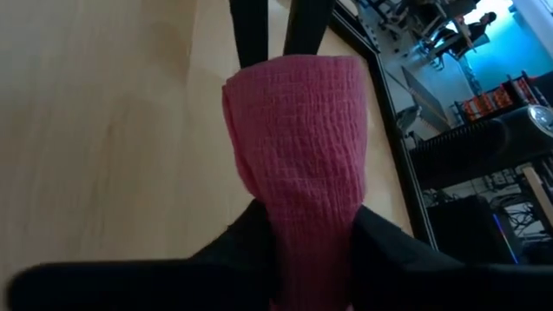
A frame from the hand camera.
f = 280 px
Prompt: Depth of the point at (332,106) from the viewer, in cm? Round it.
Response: About 7cm.

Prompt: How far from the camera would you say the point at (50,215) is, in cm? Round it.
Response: About 13cm.

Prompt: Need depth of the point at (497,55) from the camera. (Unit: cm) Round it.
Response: About 386cm.

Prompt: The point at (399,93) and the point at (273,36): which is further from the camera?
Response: The point at (399,93).

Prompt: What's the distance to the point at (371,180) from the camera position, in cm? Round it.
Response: About 36cm.

